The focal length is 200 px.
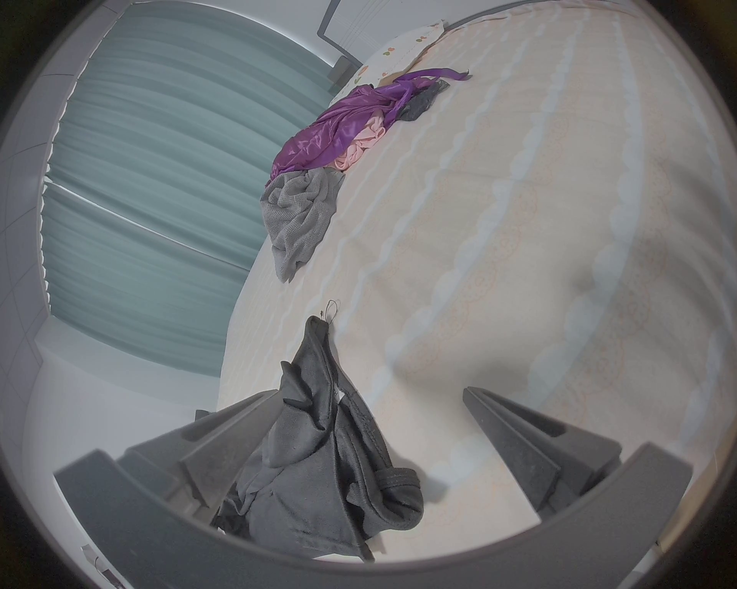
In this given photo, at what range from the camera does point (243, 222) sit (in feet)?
4.317

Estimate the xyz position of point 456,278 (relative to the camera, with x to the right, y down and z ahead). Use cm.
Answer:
(5.7, -1.1, 12.1)

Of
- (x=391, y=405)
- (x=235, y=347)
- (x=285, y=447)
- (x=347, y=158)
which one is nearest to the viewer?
(x=391, y=405)

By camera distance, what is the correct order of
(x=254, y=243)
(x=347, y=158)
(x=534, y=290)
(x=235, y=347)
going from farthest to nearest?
(x=254, y=243), (x=235, y=347), (x=347, y=158), (x=534, y=290)

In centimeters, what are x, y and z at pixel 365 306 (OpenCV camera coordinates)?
(-0.2, 1.1, 17.8)

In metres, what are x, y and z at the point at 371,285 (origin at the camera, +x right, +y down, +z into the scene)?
(0.003, -0.008, 0.180)

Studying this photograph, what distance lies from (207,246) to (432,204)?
1.756m

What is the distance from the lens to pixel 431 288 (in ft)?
0.438

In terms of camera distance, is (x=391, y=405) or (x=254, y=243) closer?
(x=391, y=405)

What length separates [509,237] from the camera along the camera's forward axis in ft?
0.331

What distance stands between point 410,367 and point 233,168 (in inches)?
64.45

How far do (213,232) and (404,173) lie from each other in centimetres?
164.1

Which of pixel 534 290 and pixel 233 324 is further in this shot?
pixel 233 324

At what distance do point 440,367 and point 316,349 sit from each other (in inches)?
4.83

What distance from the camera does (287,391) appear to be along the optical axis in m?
0.203

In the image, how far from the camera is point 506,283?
0.314 ft

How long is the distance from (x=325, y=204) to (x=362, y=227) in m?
0.133

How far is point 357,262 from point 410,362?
12.4 centimetres

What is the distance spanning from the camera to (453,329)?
0.112 m

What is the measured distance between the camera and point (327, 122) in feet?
1.062

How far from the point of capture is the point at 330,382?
168mm

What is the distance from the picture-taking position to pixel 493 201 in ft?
0.378
